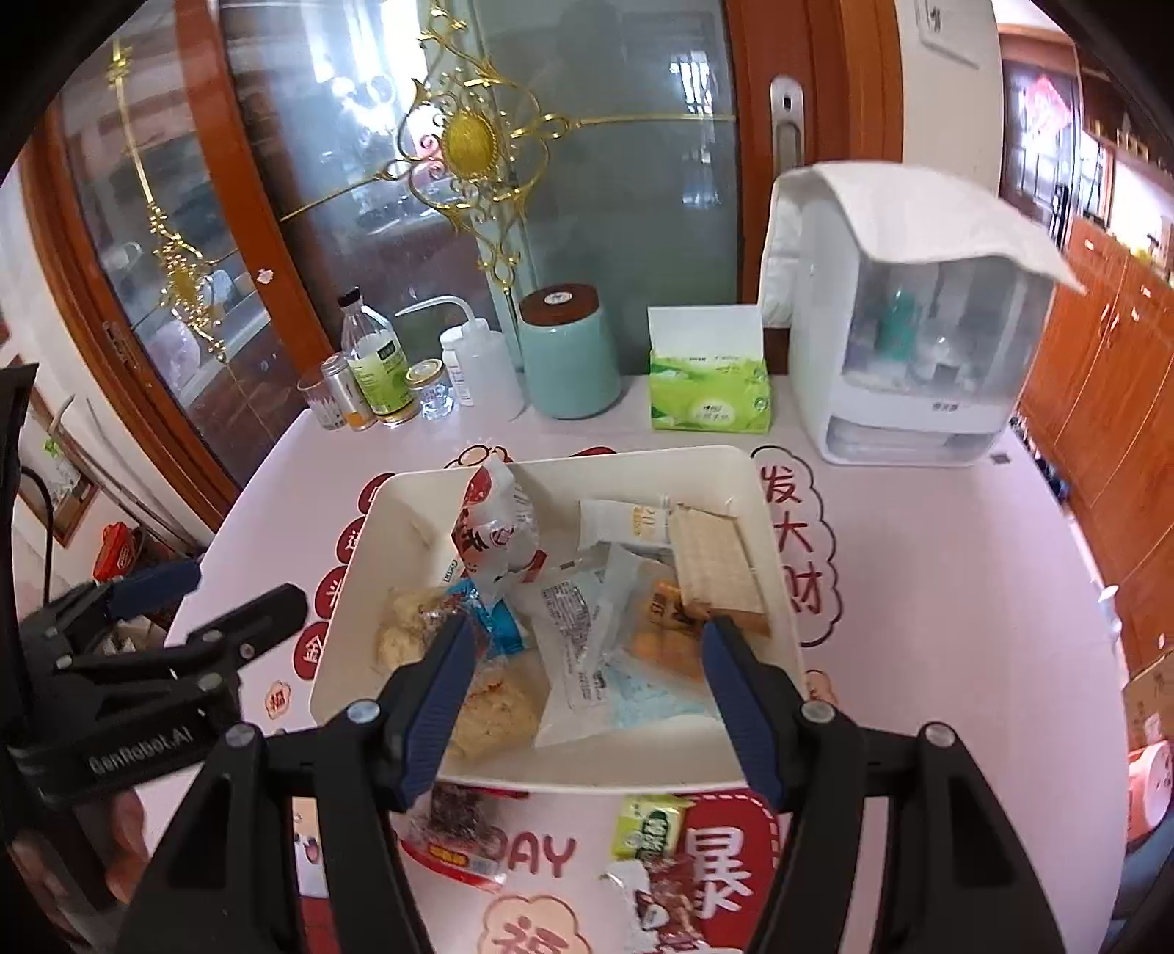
**How far from the camera would you say the green tissue pack at <706, 365> is? [meters]**
0.438

**Does the width of the red-and-white packet at <495, 534> exceed 0.13 m? True or false?**
false

**I'm wondering how far the green tissue pack at <706, 365> is from the red-and-white packet at <495, 534>. [meters]**
0.288

